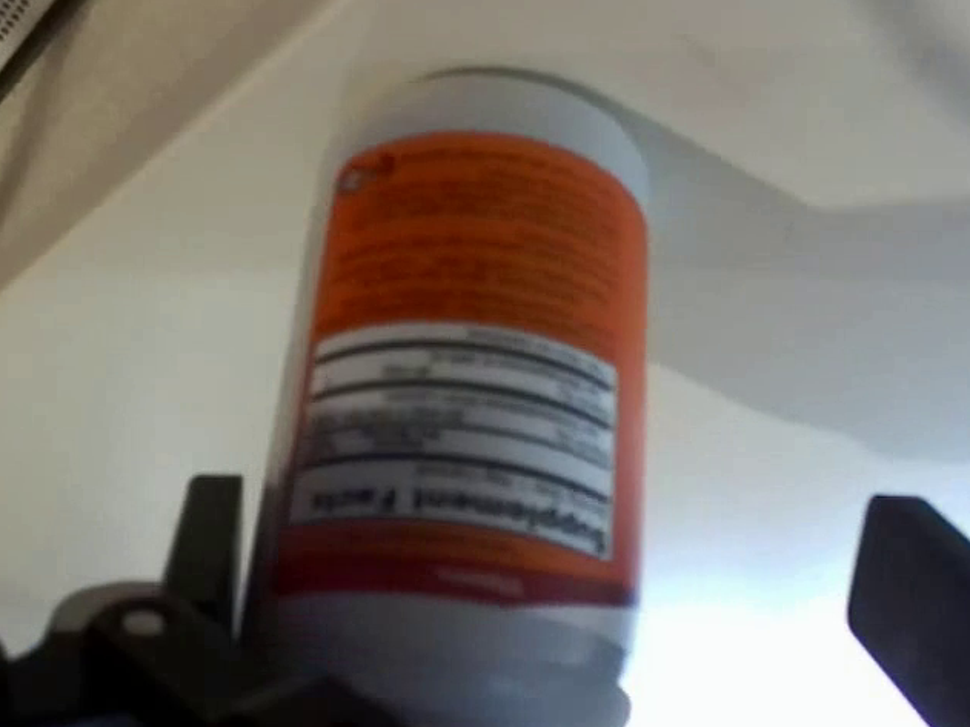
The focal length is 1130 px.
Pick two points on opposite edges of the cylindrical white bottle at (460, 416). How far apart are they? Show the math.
Physical size ≈ 4.7 cm
Opposite edges: (284, 403), (643, 431)
Size in pixels = √((643 − 284)² + (431 − 403)²) = 360 px
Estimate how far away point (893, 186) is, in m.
0.163
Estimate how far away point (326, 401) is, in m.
0.145
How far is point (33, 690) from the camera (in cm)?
11.1
